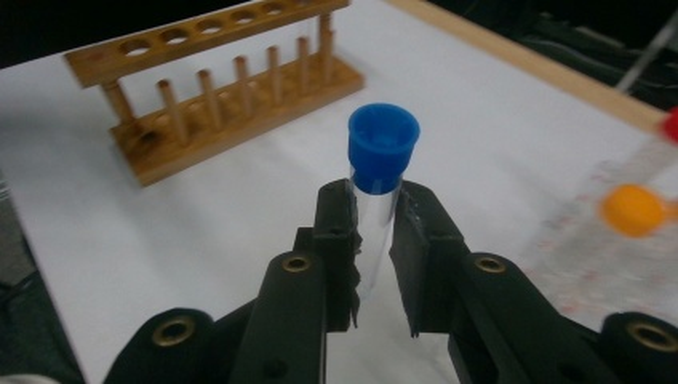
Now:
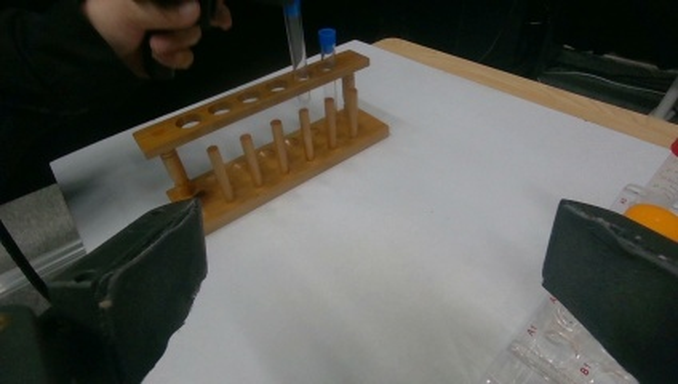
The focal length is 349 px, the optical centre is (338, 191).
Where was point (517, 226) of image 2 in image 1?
[487, 194]
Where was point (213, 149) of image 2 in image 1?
[164, 84]
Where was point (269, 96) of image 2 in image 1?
[234, 28]
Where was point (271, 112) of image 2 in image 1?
[235, 47]
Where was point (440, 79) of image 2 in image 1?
[422, 31]
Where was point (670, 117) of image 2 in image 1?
[626, 97]
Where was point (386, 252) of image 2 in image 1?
hidden
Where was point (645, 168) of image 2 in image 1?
[612, 145]
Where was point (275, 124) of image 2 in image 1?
[239, 61]
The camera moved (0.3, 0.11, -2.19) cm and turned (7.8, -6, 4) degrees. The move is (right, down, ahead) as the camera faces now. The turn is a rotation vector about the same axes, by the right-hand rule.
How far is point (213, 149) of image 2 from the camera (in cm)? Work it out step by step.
In image 1: (164, 84)
Lens distortion: small
Corrected for the turn = (164, 84) rotated by (-7.8, 6, -4) degrees = (207, 148)
Disparity in x = 207 − 213 = -6 px, too small to triangulate
Estimated depth ≈ 28.7 cm
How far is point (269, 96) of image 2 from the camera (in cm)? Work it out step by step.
In image 1: (234, 28)
Lens distortion: small
Corrected for the turn = (234, 28) rotated by (-7.8, 6, -4) degrees = (268, 92)
Disparity in y = 92 − 96 = -4 px, too small to triangulate
Estimated depth ≈ 32.1 cm
